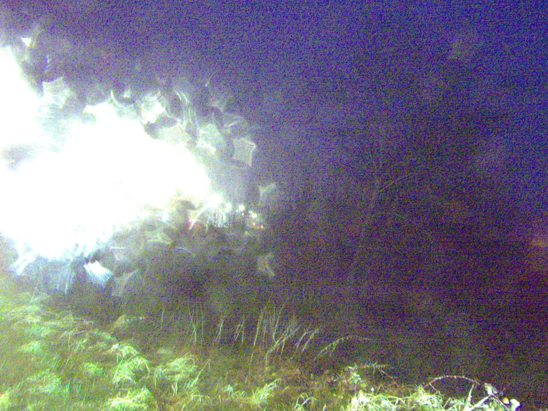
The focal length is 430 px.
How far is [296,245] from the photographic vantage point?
82.7 feet

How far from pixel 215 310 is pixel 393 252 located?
49.1 ft

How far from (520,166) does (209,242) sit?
71.1ft

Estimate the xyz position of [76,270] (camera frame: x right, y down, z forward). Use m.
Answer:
(-9.45, 2.96, 20.06)

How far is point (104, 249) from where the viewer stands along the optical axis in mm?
26694

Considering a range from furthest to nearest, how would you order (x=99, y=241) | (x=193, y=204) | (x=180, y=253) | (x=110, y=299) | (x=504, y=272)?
(x=504, y=272) → (x=193, y=204) → (x=180, y=253) → (x=99, y=241) → (x=110, y=299)

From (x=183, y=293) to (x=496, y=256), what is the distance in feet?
67.5

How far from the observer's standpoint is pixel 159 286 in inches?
1039

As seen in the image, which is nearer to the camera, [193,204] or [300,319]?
[300,319]

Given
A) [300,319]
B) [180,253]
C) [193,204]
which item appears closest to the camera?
[300,319]

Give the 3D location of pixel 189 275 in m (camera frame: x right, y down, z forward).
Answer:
(-6.15, 4.85, 30.76)

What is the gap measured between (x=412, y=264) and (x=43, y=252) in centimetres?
2216

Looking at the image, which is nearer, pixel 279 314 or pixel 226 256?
pixel 279 314

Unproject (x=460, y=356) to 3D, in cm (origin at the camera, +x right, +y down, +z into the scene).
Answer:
(901, 703, 2106)

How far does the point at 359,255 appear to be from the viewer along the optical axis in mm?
26085

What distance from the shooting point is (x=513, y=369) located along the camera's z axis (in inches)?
835

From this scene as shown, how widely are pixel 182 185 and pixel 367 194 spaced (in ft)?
68.0

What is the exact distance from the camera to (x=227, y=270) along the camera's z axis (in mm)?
31924

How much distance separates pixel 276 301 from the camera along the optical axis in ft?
85.0

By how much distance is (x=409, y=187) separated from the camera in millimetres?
27408

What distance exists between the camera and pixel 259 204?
185 ft

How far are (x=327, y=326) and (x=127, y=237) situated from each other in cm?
1627

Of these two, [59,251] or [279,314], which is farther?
[279,314]
